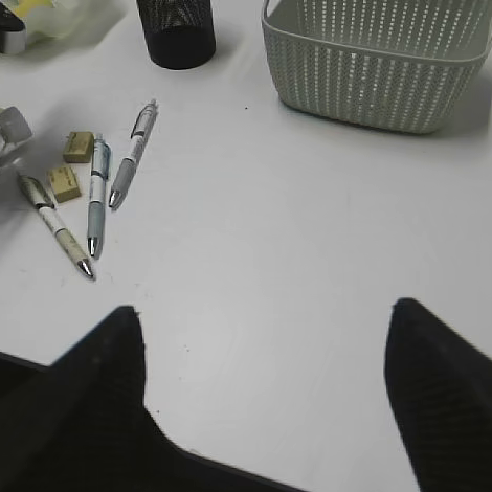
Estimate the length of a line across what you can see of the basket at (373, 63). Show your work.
Real size ~ 18.7 cm
Opposite edges: (269, 66), (479, 66)
Size in pixels = 479 - 269 = 210 px
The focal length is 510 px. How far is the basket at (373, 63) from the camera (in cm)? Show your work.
Depth = focal length * real size / size in pixels = 510 * 18.7 / 210 = 45.4 cm
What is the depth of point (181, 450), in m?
0.322
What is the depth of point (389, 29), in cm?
56.1
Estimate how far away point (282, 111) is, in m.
0.524
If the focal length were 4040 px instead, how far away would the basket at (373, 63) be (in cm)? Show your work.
Depth = focal length * real size / size in pixels = 4040 * 18.7 / 210 = 359.8 cm
